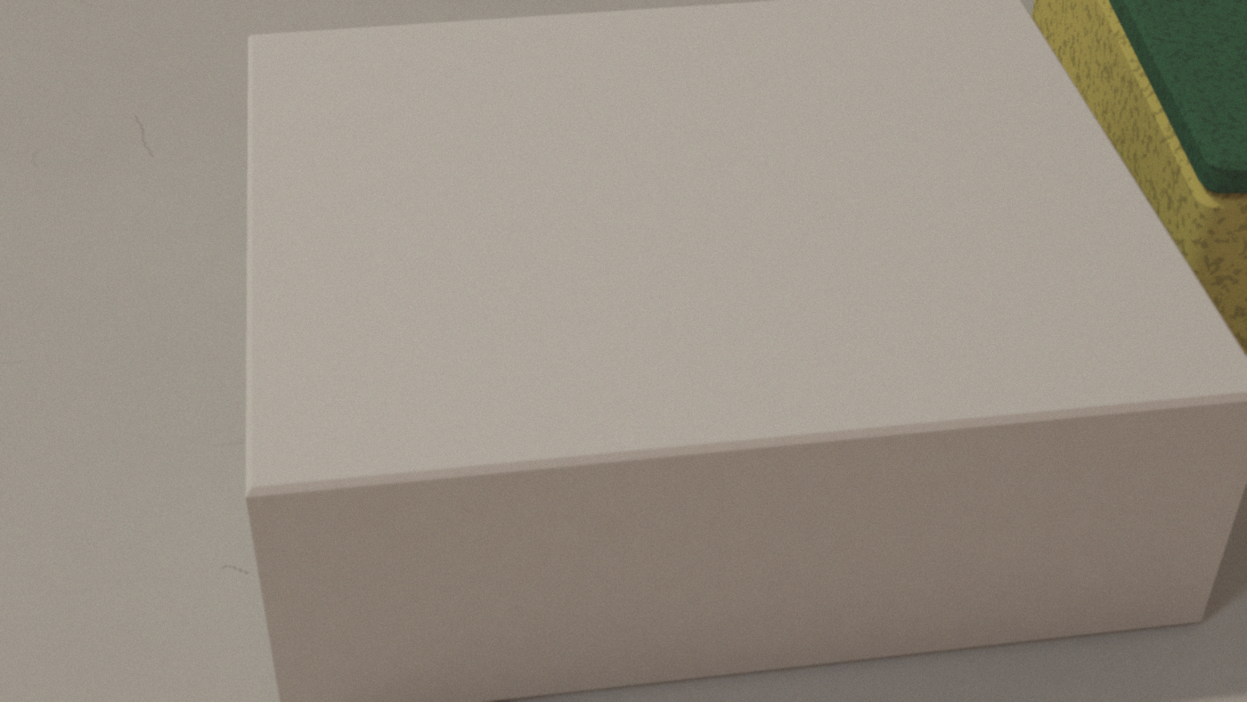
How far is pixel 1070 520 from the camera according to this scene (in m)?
0.23

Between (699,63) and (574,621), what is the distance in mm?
95

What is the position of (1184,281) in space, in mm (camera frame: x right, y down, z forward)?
(74, -9, 243)

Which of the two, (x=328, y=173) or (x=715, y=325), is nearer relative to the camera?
(x=715, y=325)

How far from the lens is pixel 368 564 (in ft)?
0.72

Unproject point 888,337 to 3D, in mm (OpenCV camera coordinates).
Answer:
(34, -2, 233)

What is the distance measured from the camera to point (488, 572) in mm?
225

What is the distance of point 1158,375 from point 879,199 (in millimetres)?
48

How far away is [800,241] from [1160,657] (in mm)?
75

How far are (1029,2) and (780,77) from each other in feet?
0.41

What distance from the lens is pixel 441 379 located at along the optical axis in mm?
226

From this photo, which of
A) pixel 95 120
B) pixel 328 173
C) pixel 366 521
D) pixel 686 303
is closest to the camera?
pixel 366 521

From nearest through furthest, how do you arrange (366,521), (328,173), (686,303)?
(366,521) → (686,303) → (328,173)

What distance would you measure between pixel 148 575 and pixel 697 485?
86mm

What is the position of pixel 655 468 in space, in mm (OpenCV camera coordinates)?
(4, 14, 218)

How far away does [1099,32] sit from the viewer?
12.71 inches

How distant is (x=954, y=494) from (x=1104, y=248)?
1.75 inches

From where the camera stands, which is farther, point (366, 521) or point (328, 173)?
point (328, 173)

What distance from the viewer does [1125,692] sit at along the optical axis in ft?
0.80

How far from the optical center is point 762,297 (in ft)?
0.78

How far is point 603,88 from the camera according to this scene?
0.908ft

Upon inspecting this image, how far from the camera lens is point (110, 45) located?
0.37 metres
